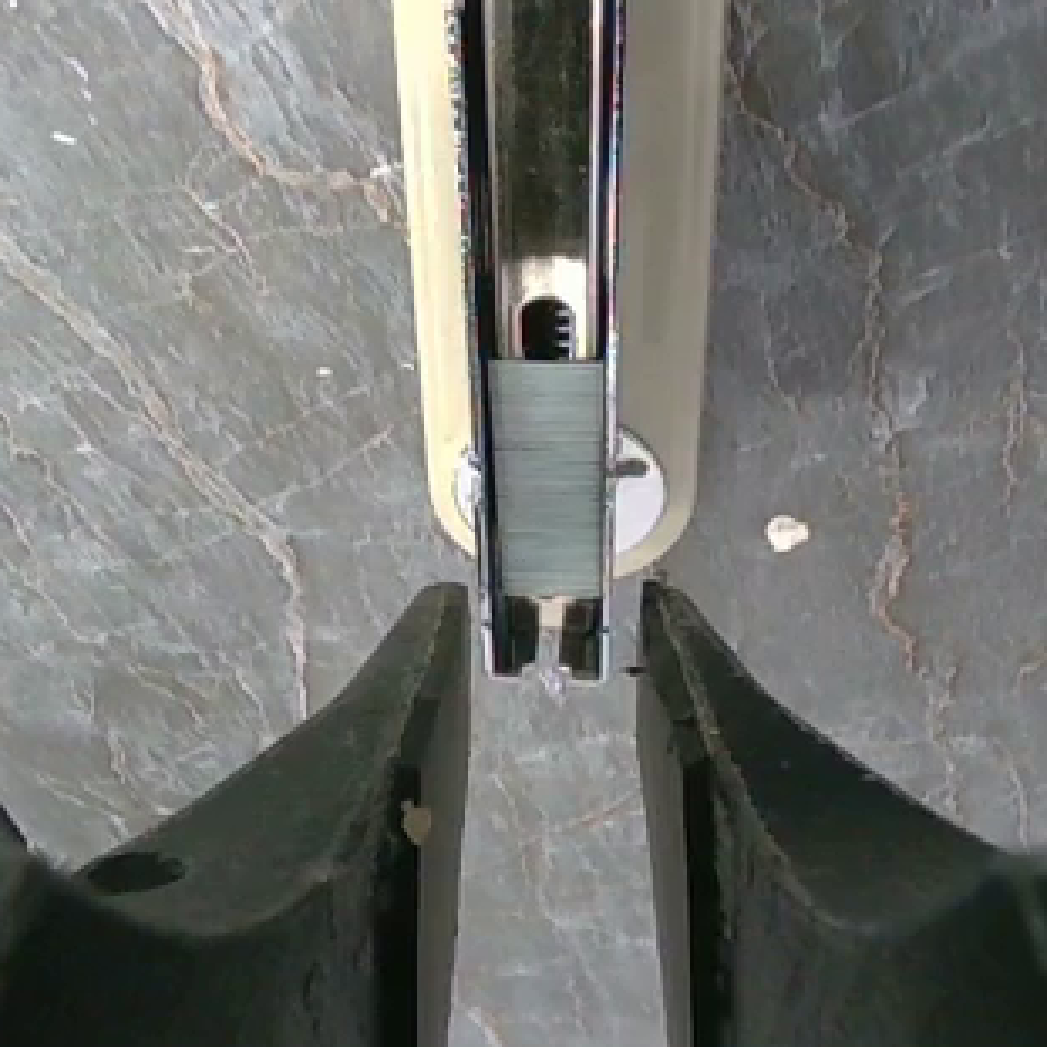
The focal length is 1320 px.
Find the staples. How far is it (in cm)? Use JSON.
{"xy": [547, 489], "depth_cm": 13.6}
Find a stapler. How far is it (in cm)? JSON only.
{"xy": [678, 153], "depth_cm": 13.7}
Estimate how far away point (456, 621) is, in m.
0.140
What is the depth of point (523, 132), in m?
0.120
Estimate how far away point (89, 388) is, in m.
0.183
